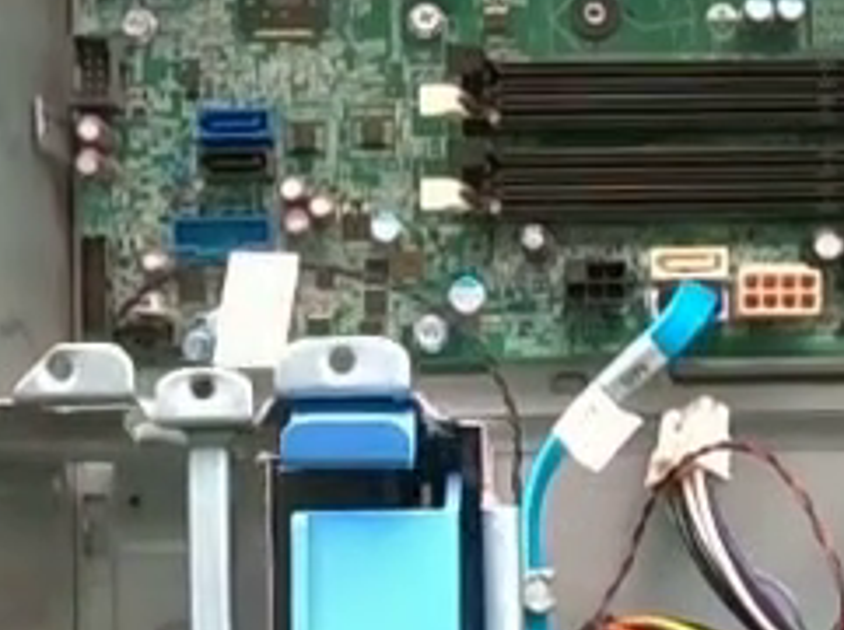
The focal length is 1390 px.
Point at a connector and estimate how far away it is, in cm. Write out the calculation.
Pixel: (768, 288)
Endpoints: (737, 292), (824, 292)
Size in pixels = 824 − 737 = 87 px
Real size ≈ 2.0 cm
Distance = focal length × real size ÷ size in pixels = 1390 × 2.0 ÷ 87 = 32.0 cm
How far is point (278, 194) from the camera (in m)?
0.316
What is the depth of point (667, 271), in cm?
31.2
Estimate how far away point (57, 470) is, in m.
0.314
